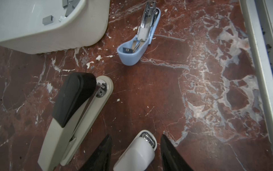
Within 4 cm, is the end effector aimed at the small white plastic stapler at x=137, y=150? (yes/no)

Yes

